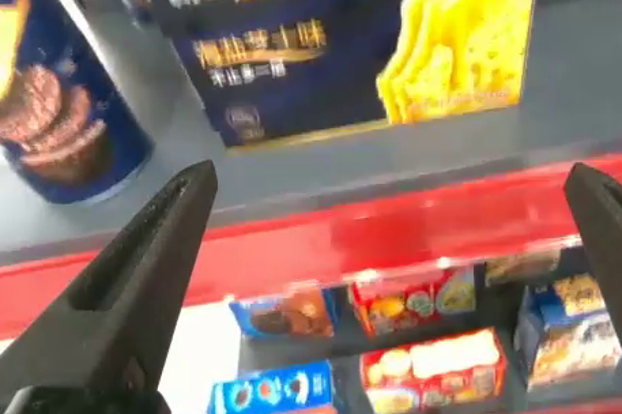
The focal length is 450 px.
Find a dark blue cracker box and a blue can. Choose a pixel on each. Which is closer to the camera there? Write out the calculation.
Dark blue cracker box: pixel (297, 315), depth ≈ 54.4 cm
Blue can: pixel (10, 64), depth ≈ 18.1 cm
Compare the depths: 18.1 < 54.4
Answer: blue can
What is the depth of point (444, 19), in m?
0.191
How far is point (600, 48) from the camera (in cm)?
24.4
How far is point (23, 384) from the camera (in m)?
0.065
